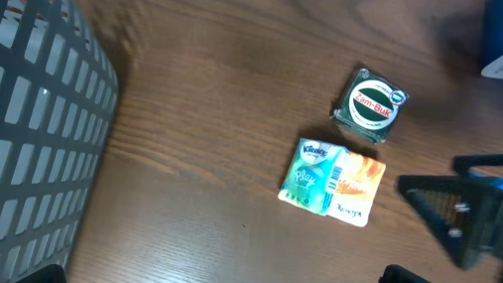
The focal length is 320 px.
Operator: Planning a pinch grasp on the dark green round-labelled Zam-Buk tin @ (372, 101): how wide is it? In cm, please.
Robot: 6.3 centimetres
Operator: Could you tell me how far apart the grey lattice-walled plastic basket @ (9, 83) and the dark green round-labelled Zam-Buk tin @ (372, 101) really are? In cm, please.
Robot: 34.1 centimetres
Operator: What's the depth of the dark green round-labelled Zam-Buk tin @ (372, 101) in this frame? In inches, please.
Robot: 14.1 inches
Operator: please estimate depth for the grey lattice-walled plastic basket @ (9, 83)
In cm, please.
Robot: 17.0 centimetres
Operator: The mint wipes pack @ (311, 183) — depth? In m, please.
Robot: 0.340 metres
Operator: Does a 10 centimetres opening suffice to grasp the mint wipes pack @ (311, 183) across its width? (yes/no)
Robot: yes
